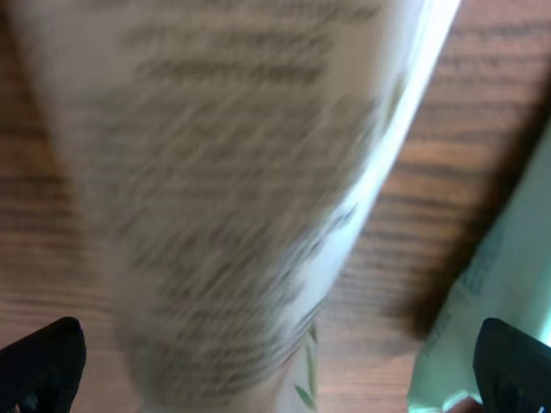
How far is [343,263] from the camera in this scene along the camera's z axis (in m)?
0.111

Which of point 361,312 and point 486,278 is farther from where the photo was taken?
point 361,312

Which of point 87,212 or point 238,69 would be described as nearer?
point 238,69

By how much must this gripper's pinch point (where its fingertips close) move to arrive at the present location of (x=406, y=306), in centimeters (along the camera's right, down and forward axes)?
(4.4, -0.1, 2.6)

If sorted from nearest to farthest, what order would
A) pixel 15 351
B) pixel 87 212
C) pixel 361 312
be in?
pixel 15 351, pixel 87 212, pixel 361 312

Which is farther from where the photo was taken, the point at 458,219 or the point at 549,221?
the point at 458,219

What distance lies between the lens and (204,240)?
96mm

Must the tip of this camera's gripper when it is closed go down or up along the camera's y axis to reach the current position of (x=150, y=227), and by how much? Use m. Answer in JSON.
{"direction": "up", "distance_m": 0.029}

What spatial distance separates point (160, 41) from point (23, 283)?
86 mm

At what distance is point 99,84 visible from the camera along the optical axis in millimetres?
79

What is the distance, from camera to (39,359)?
7.9 centimetres

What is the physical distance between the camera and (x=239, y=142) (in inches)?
3.33

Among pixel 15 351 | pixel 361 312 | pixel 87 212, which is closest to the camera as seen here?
pixel 15 351

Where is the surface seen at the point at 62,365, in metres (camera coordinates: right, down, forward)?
(-0.050, 0.038, 0.087)

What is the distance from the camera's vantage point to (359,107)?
82 mm

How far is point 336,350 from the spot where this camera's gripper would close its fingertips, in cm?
4.6

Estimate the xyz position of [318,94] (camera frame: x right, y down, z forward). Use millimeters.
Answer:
(9, -24, 80)

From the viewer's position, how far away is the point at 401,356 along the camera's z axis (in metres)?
0.134

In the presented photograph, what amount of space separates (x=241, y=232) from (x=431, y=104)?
2.15 inches

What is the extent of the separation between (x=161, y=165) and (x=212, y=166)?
1.2 centimetres

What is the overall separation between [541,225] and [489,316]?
27 millimetres

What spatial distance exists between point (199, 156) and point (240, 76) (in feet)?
0.067

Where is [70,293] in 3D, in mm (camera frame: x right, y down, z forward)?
(-63, 27, 114)

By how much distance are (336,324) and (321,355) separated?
0.016m

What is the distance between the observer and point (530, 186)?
0.293ft

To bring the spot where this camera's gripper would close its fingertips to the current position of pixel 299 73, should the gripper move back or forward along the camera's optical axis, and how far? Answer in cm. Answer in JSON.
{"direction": "back", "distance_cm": 1.7}

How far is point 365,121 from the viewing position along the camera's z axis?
0.084 m
